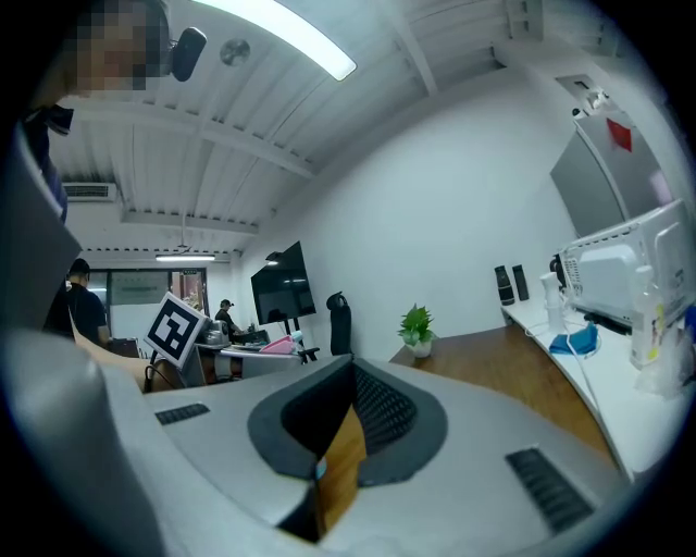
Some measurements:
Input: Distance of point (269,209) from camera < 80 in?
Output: No.
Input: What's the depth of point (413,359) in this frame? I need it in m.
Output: That's 0.634 m.
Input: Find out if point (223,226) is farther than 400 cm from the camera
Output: No.
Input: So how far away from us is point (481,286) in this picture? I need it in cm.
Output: It's about 91.5 cm away.
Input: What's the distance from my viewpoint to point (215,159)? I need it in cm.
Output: Roughly 136.2 cm from the viewpoint.
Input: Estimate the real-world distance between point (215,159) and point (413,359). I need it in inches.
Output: approx 103.4 in
